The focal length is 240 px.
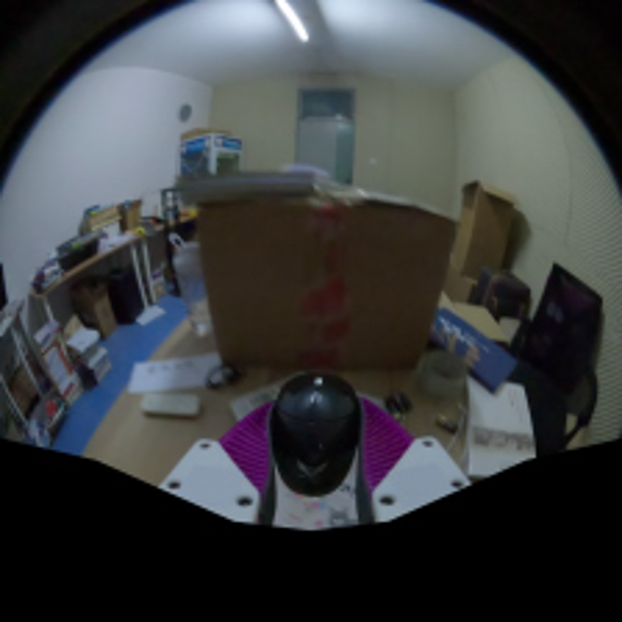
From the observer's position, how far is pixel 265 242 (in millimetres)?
345

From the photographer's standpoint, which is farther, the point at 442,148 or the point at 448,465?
the point at 442,148

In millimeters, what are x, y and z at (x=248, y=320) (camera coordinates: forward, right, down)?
(416, -110, 18)

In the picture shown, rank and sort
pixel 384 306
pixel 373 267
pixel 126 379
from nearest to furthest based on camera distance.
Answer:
1. pixel 373 267
2. pixel 384 306
3. pixel 126 379

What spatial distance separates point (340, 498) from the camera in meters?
0.247

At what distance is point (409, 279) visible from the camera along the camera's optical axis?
0.369m

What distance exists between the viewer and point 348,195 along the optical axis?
0.328 metres

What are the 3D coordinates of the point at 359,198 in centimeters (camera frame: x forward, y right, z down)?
(32.3, 7.0, -16.3)

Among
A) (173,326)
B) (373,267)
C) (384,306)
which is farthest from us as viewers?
(173,326)

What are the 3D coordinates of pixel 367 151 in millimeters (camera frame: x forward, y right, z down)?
(2852, 802, -2265)

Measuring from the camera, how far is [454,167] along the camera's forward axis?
2662 millimetres

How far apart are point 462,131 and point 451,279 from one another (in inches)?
95.36

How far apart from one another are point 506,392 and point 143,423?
2.390ft

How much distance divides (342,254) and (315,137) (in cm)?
351.2

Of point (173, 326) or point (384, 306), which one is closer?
point (384, 306)

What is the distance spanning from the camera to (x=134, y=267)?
70.58 inches

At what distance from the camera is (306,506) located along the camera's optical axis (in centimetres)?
23.6

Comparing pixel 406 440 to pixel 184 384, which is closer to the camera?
pixel 406 440

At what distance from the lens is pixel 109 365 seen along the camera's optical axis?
1.297 m

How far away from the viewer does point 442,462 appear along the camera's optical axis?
73 millimetres

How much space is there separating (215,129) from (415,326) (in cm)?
405.4

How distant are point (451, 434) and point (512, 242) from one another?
7.045 feet

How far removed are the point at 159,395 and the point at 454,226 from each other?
591 millimetres
